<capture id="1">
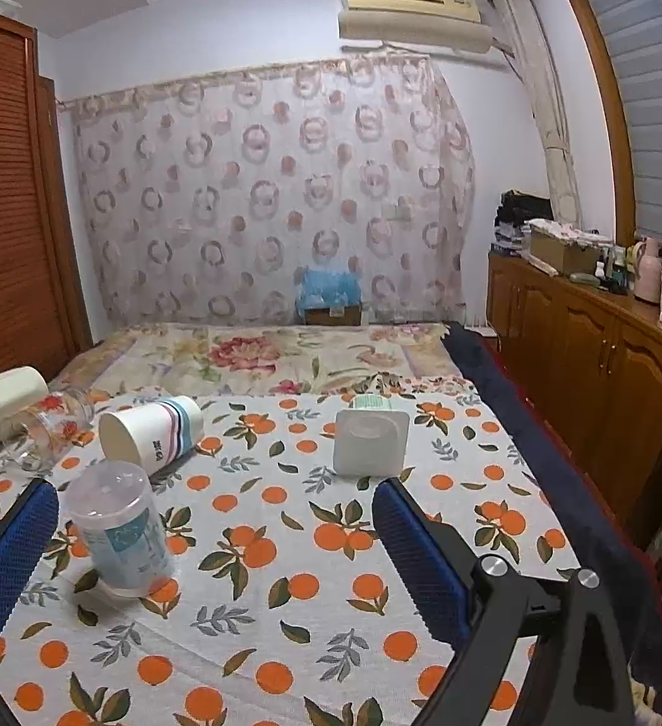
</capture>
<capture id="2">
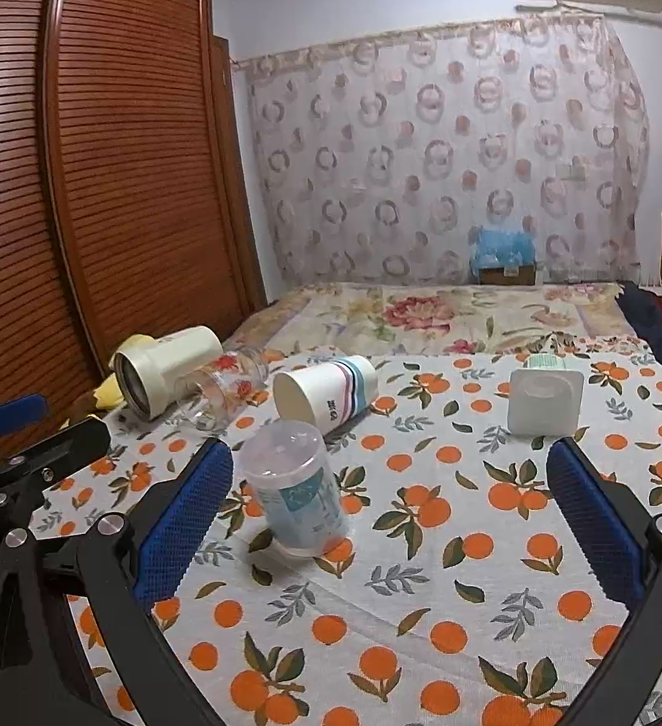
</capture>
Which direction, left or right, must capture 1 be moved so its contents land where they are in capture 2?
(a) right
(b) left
a
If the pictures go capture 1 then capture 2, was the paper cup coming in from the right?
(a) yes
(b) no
b
